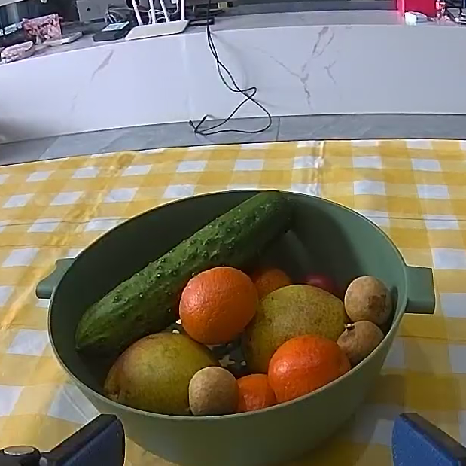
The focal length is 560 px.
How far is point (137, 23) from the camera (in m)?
1.799
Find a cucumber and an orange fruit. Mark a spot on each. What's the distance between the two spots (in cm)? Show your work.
Cucumber: pixel (143, 305), depth ≈ 31.7 cm
Orange fruit: pixel (218, 301), depth ≈ 30.1 cm
Offset across the image ≈ 4.4 cm
Depth offset = 31.7 - 30.1 = 1.6 cm
Distance = sqrt(offset across the image^2 + depth offset^2) = sqrt(4.4^2 + 1.6^2) = 4.7 cm
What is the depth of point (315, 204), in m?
0.366
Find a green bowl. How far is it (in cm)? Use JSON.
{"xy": [331, 240], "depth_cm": 36.9}
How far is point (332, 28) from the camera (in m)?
1.598
